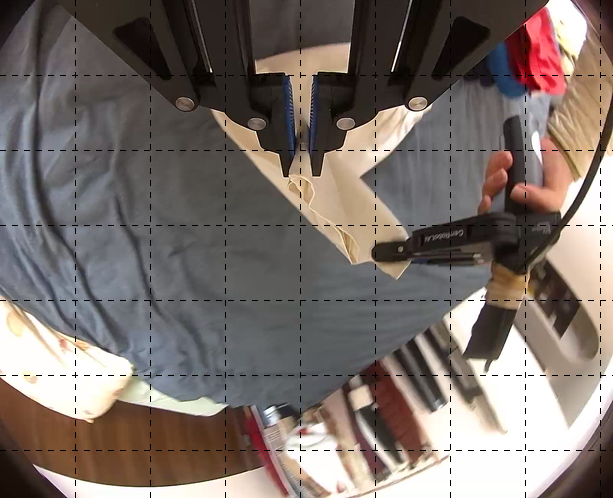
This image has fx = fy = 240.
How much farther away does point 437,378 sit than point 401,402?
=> Approximately 212 mm.
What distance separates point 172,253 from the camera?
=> The camera is 318 mm from point 172,253.
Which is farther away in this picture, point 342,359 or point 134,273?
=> It would be point 342,359.
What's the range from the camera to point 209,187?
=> 277 mm from the camera.
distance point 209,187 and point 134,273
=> It's about 195 mm.
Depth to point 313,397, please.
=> The depth is 1061 mm.
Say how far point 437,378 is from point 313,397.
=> That's roughly 886 mm.
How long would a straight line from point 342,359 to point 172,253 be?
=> About 841 mm, straight-line.
